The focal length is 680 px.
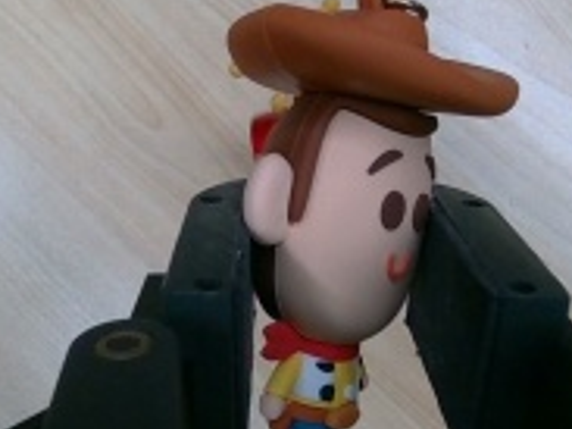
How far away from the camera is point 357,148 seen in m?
0.092

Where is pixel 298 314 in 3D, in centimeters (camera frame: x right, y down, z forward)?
(0.2, 1.4, 9.5)

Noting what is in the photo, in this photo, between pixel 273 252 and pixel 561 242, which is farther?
pixel 561 242

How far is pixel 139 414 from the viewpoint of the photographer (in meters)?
0.061

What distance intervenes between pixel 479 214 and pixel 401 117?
1.8cm

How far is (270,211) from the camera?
0.091 m

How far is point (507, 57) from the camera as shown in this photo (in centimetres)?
27.1

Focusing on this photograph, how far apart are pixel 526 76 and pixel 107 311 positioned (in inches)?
7.47

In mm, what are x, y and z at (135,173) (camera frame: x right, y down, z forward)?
(-59, -16, 266)

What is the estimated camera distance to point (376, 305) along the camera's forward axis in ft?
0.311

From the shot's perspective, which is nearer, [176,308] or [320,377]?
[176,308]

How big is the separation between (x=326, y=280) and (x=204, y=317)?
23 millimetres

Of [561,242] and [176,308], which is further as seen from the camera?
[561,242]

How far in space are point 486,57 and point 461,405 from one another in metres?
0.214

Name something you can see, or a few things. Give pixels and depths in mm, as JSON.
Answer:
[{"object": "small cowboy figurine", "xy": [339, 230], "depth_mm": 92}]

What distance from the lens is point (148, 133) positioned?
0.266 meters

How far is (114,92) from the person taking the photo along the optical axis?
26.6cm

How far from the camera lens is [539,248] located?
10.66 inches
